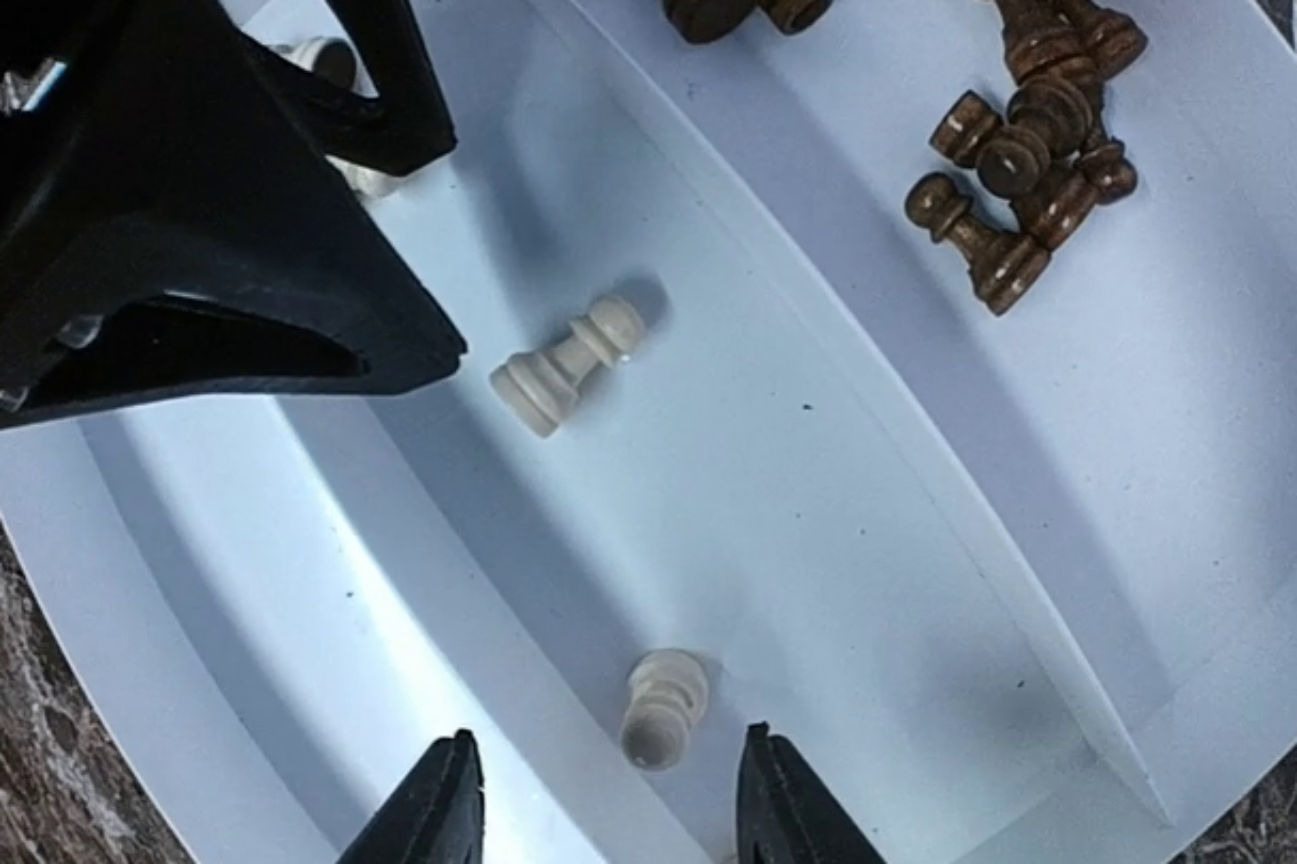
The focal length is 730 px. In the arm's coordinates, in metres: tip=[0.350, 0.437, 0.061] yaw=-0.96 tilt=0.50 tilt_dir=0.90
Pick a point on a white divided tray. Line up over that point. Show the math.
White divided tray: at (990, 557)
Going straight down, the gripper lands at: (628, 721)
Gap right in the image ≈ 0.064 m
Gap up in the image ≈ 0.024 m
Image right, in the arm's axes = (cos(yaw), sin(yaw)) = (cos(-0.96), sin(-0.96)) = (0.574, -0.819)
Image up, in the arm's axes = (-sin(yaw), cos(yaw)) = (0.819, 0.574)
Move = gap right × image right + gap up × image up = 0.064 × (0.574, -0.819) + 0.024 × (0.819, 0.574) = (0.056, -0.039) m
Target = tip + move = (0.350, 0.437) + (0.056, -0.039) = (0.406, 0.398) m
Length of the move = √(0.056² + (-0.039)²) = 0.068 m
Lined up to begin with (within 0.02 m)? 0.068 ≥ 0.02, so no
